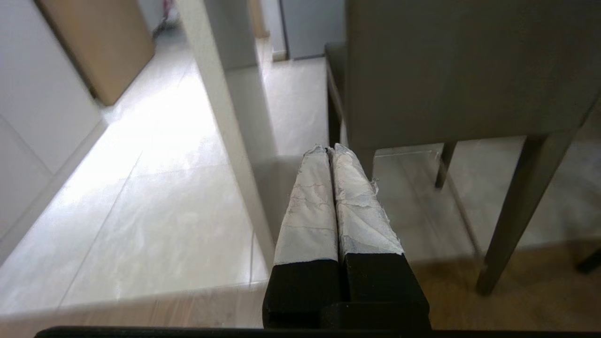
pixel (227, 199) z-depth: 125.7 cm
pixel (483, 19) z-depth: 37.7 cm
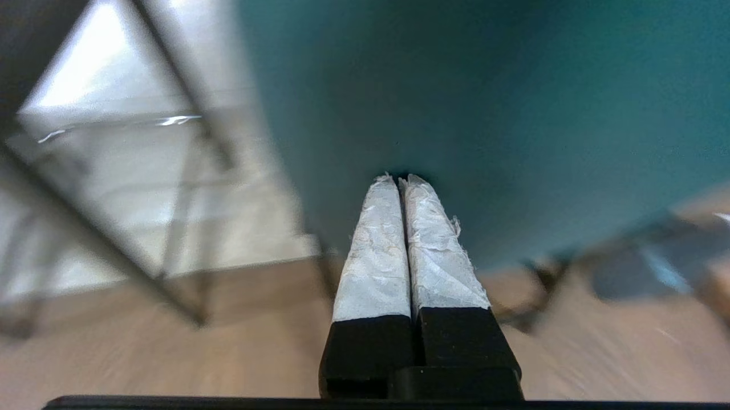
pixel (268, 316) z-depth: 81.6 cm
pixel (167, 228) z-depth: 91.6 cm
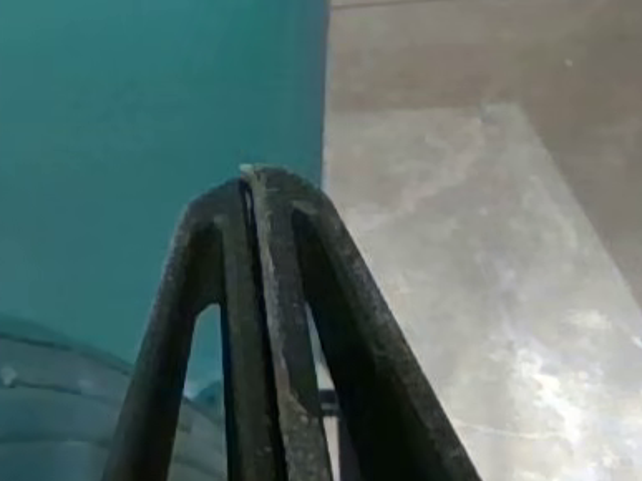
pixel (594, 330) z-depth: 96.7 cm
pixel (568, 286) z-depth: 99.7 cm
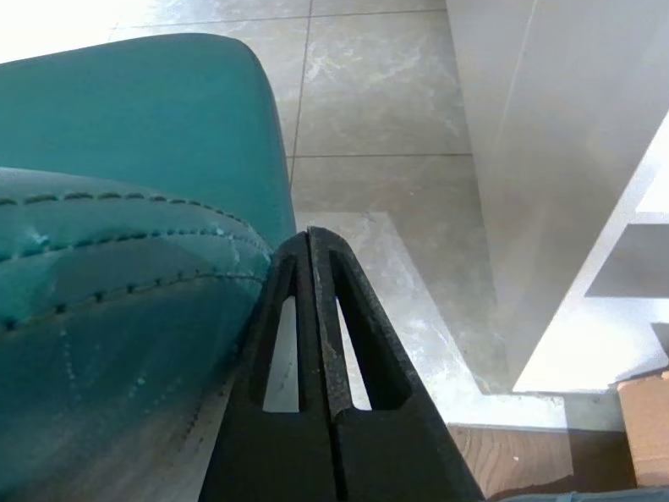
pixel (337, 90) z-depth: 143.0 cm
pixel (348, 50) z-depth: 154.2 cm
